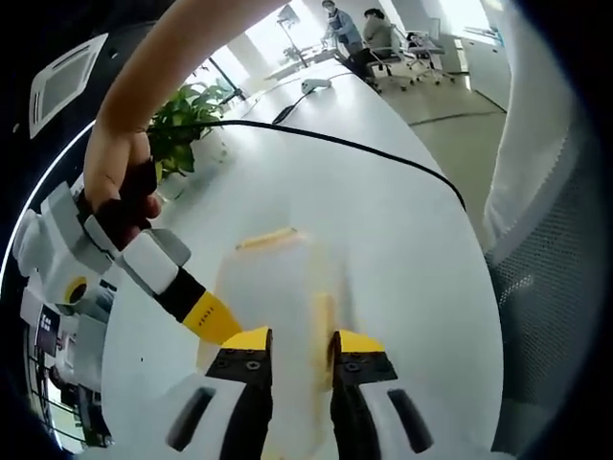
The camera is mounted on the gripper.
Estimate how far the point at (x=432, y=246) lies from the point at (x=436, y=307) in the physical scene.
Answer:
6.0 cm
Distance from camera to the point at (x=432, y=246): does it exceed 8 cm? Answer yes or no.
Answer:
yes
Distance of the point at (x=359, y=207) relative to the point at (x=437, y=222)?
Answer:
9.6 cm
